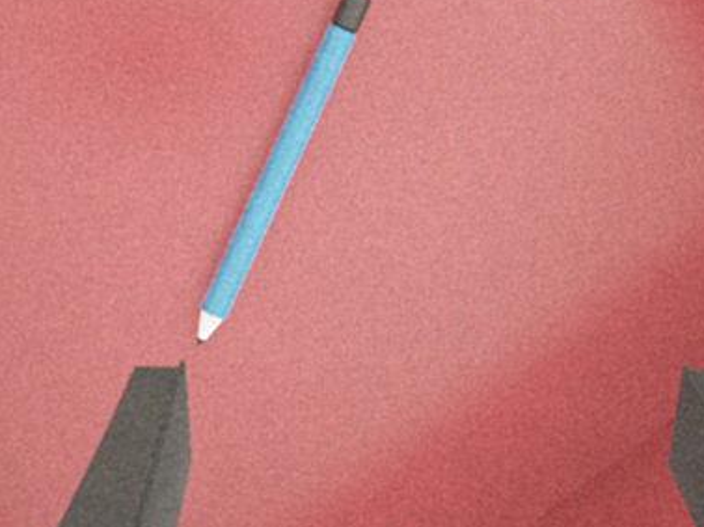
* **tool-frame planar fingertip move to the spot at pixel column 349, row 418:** Left by 0.9 cm; down by 10.8 cm.
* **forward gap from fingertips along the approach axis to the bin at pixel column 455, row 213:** 16.5 cm.
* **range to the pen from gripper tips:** 15.4 cm.
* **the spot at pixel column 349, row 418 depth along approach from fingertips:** 15.0 cm.
